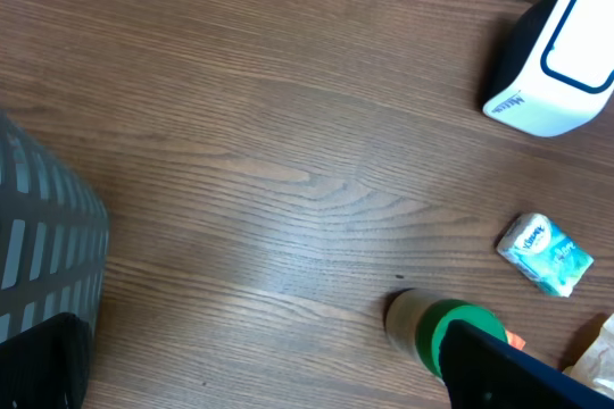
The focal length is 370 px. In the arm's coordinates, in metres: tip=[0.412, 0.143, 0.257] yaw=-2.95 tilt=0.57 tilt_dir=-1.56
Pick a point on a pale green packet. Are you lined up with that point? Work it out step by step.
Pale green packet: at (536, 245)
Spot straight below the gripper: (229, 267)
Error right in the picture ≈ 0.300 m
Error up in the picture ≈ 0.025 m
Picture right, in the arm's axes = (cos(yaw), sin(yaw)) = (cos(-2.95), sin(-2.95)) = (-0.982, -0.190)
Picture up, in the arm's axes = (-sin(yaw), cos(yaw)) = (0.190, -0.982)
Move = error right · picture right + error up · picture up = 0.300 · (-0.982, -0.190) + 0.025 · (0.190, -0.982) = (-0.290, -0.082) m
Target = tip + move = (0.412, 0.143) + (-0.290, -0.082) = (0.122, 0.061) m
Length of the move = √((-0.290)² + (-0.082)²) = 0.301 m
Lined up (within 0.02 m)? 0.301 ≥ 0.02, so no
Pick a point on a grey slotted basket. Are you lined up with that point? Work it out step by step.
Grey slotted basket: at (40, 250)
Spot straight below the gripper: (229, 267)
Error right in the picture ≈ -0.095 m
Error up in the picture ≈ 0.019 m
Picture right, in the arm's axes = (cos(yaw), sin(yaw)) = (cos(-2.95), sin(-2.95)) = (-0.982, -0.190)
Picture up, in the arm's axes = (-sin(yaw), cos(yaw)) = (0.190, -0.982)
Move = error right · picture right + error up · picture up = -0.095 · (-0.982, -0.190) + 0.019 · (0.190, -0.982) = (0.097, -0.001) m
Target = tip + move = (0.412, 0.143) + (0.097, -0.001) = (0.509, 0.142) m
Length of the move = √(0.097² + (-0.001)²) = 0.097 m
Lined up (within 0.02 m)? 0.097 ≥ 0.02, so no
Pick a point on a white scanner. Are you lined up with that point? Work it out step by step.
White scanner: at (558, 75)
Spot straight below the gripper: (229, 267)
Error right in the picture ≈ 0.295 m
Error up in the picture ≈ 0.182 m
Picture right, in the arm's axes = (cos(yaw), sin(yaw)) = (cos(-2.95), sin(-2.95)) = (-0.982, -0.190)
Picture up, in the arm's axes = (-sin(yaw), cos(yaw)) = (0.190, -0.982)
Move = error right · picture right + error up · picture up = 0.295 · (-0.982, -0.190) + 0.182 · (0.190, -0.982) = (-0.255, -0.235) m
Target = tip + move = (0.412, 0.143) + (-0.255, -0.235) = (0.157, -0.092) m
Length of the move = √((-0.255)² + (-0.235)²) = 0.347 m
Lined up (within 0.02 m)? 0.347 ≥ 0.02, so no
